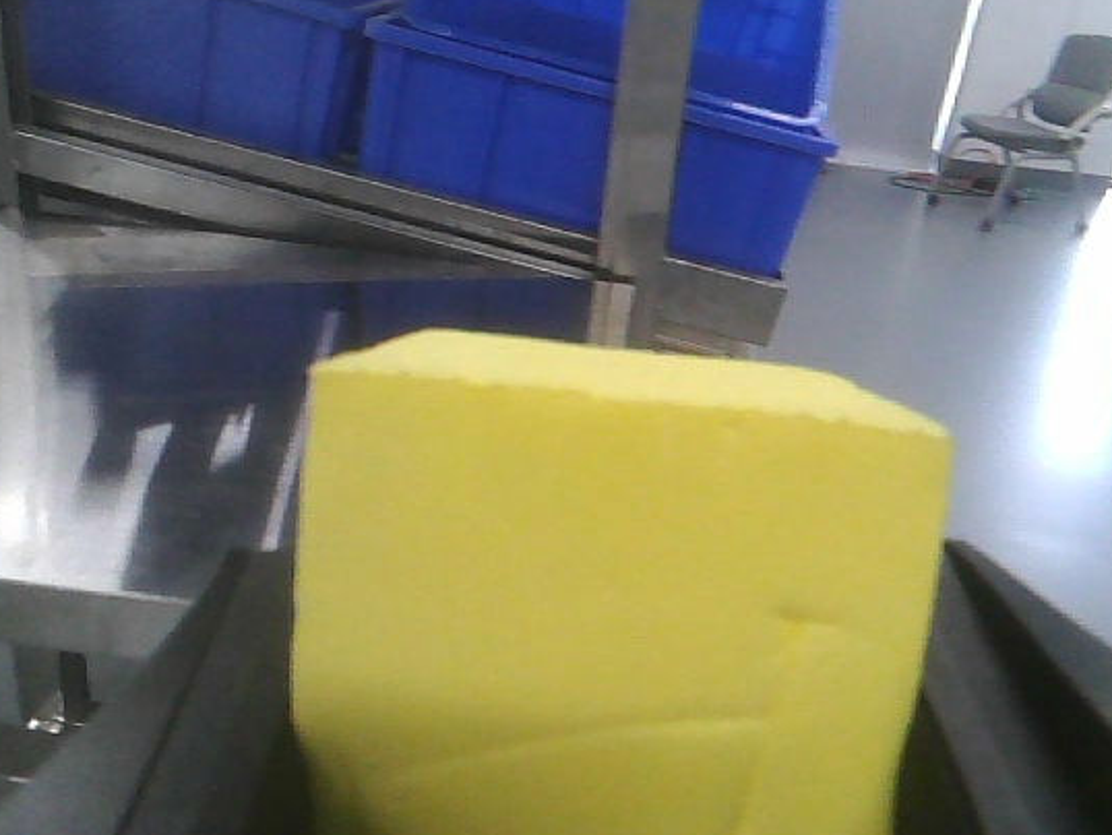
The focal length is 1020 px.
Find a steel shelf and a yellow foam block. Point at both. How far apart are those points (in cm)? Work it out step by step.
Steel shelf: at (102, 391), depth ≈ 66.3 cm
Yellow foam block: at (610, 600), depth ≈ 7.9 cm
Gap in the image plane ≈ 31.8 cm
Depth gap = 66.3 - 7.9 = 58.4 cm
Distance = sqrt(gap in the image plane^2 + depth gap^2) = sqrt(31.8^2 + 58.4^2) = 66.5 cm
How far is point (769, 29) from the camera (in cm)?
117.9
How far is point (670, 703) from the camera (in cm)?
8.1
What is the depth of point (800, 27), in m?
1.167
